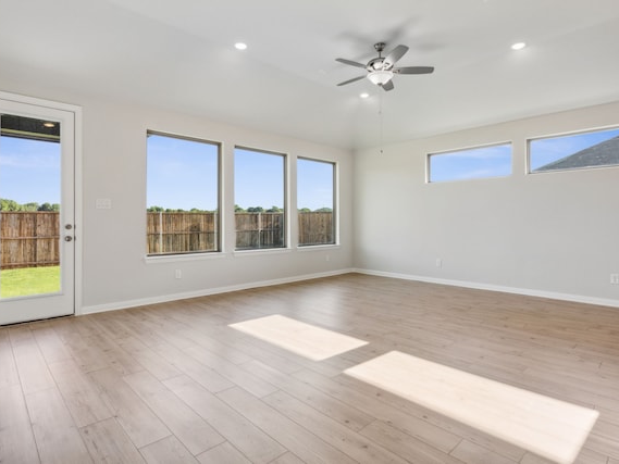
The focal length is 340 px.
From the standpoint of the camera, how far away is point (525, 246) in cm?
517

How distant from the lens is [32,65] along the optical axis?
360 centimetres

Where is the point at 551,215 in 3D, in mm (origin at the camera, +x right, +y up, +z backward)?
(3531, 239, -4933)

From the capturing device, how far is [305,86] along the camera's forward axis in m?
4.99

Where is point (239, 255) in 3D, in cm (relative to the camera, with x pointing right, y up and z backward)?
(-116, -40, -571)

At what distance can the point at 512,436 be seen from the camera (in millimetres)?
1767

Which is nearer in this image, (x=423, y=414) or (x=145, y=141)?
(x=423, y=414)

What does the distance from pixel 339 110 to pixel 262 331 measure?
401 cm

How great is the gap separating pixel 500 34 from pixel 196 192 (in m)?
4.44

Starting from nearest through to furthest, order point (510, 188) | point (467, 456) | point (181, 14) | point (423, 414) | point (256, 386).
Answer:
point (467, 456) → point (423, 414) → point (256, 386) → point (181, 14) → point (510, 188)

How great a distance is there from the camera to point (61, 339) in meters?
3.30

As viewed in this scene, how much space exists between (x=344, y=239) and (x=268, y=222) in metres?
1.96

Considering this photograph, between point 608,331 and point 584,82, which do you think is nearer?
point 608,331

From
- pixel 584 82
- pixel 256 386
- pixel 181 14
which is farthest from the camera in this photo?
pixel 584 82

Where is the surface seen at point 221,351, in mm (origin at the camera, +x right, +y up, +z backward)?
(-767, -1042, -2982)

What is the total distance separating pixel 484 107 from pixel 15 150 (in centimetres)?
607

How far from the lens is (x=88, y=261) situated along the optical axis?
423 centimetres

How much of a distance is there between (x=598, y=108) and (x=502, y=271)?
8.52 ft

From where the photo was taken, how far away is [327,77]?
15.6ft

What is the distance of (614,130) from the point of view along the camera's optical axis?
4.50 metres

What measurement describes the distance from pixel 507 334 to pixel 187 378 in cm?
302

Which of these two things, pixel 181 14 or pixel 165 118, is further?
pixel 165 118

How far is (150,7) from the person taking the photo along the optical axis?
3.17 metres
